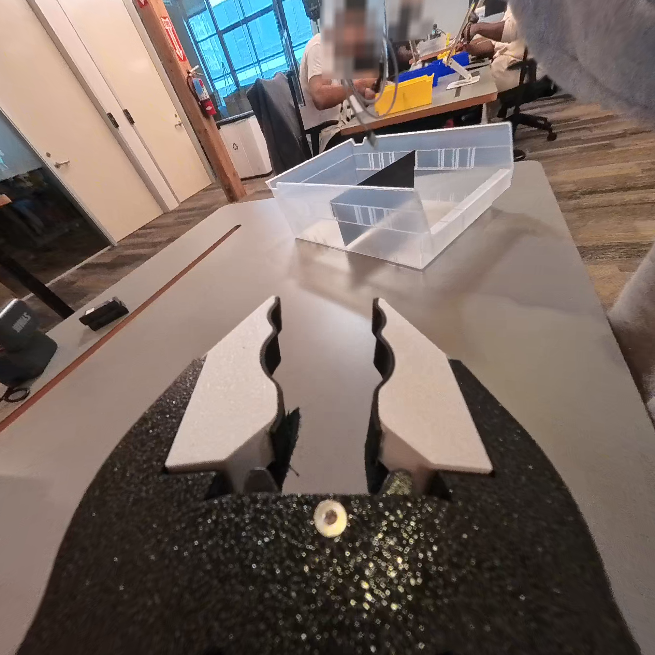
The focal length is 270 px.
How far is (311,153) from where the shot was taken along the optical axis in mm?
1865

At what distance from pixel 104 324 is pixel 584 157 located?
3.035 metres

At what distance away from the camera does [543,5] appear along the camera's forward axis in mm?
192

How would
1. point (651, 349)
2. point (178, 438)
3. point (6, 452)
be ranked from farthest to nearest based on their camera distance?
1. point (6, 452)
2. point (651, 349)
3. point (178, 438)

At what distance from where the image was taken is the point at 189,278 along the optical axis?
499mm

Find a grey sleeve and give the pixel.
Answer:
[595,46]

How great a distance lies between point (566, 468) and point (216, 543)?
20.6cm

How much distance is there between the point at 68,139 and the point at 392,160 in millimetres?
4297

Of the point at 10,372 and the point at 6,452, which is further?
the point at 10,372

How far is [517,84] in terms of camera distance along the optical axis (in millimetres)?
2181

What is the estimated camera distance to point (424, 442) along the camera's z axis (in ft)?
0.219

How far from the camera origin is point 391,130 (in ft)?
5.031

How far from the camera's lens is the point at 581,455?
168 millimetres

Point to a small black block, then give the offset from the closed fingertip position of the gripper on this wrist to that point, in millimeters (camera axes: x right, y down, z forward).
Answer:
(102, 314), offset (-356, -6, 284)

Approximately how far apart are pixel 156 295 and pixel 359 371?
16.09 inches

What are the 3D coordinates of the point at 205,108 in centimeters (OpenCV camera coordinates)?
(-131.0, -234.7, 295.1)

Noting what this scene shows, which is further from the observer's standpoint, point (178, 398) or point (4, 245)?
point (4, 245)

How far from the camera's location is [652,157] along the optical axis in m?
1.791

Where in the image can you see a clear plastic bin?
(461, 219)

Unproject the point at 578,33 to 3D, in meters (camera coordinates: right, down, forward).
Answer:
(0.169, -0.198, 0.186)
